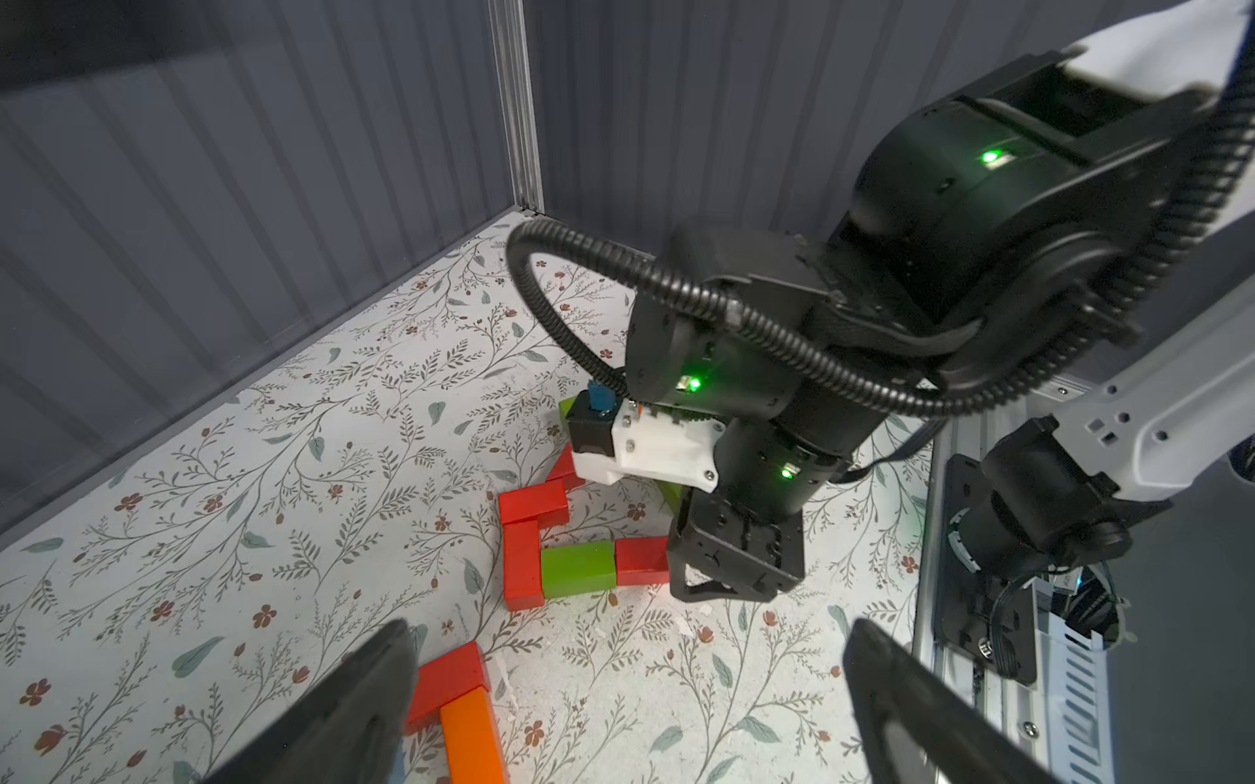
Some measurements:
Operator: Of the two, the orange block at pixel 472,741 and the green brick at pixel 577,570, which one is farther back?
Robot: green brick
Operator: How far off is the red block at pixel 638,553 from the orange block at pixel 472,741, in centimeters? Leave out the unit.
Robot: 16.3
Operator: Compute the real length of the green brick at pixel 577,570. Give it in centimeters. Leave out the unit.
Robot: 5.9
